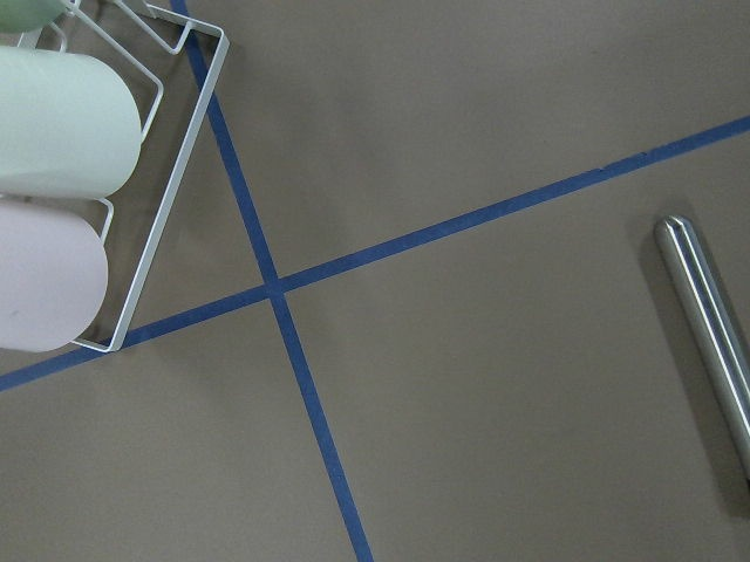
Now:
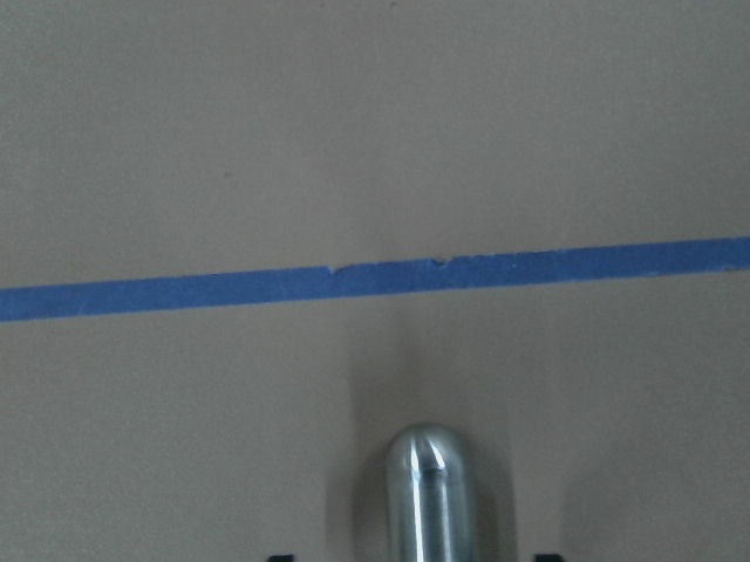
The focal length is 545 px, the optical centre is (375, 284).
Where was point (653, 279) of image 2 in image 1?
[736, 136]
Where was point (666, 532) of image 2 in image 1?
out of view
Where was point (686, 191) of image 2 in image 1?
[738, 96]
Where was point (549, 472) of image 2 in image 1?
[719, 231]
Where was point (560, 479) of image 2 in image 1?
[725, 232]
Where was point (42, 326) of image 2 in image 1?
[481, 227]
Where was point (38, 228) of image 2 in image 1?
[467, 186]
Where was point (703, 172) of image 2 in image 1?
[743, 86]
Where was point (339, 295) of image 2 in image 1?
[605, 179]
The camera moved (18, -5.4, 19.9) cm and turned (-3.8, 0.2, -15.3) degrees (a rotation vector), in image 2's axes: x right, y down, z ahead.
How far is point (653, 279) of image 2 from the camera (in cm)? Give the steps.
In image 1: (736, 136)
Lens distortion: small
Corrected for the turn = (736, 136) rotated by (3.8, -0.2, 15.3) degrees = (770, 200)
Disparity in x = 770 - 653 = 117 px
Pixels from centre = 770 - 375 = 395 px
Depth = (focal length * move right - pixels from centre * move ahead) / disparity = (545 * 18 - 395 * 19.9) / 117 = (9810 - 7860.5) / 117 = 1949.5 / 117 = 16.7 cm
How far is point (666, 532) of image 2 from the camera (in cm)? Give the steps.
In image 1: out of view, so can't triangulate
Depth: about 16.4 cm
